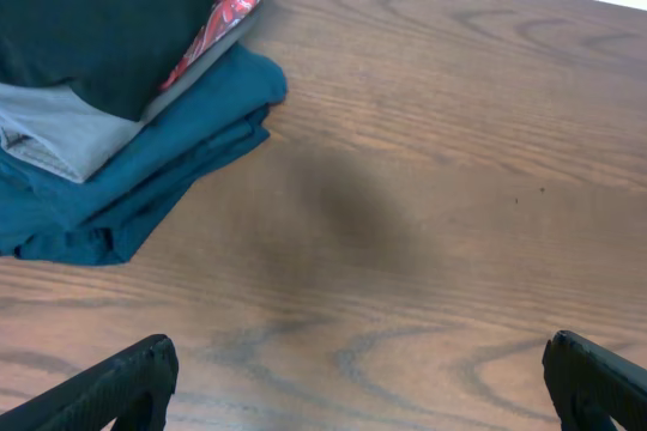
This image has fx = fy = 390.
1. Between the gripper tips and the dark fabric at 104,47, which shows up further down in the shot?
the gripper tips
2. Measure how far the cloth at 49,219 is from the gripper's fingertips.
33.6 cm
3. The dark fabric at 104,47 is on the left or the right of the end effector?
left
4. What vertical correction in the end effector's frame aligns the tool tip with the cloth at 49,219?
down by 6.9 cm
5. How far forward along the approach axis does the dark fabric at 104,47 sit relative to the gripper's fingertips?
20.0 cm
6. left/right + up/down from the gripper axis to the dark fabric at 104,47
left by 16.6 cm / up by 6.1 cm
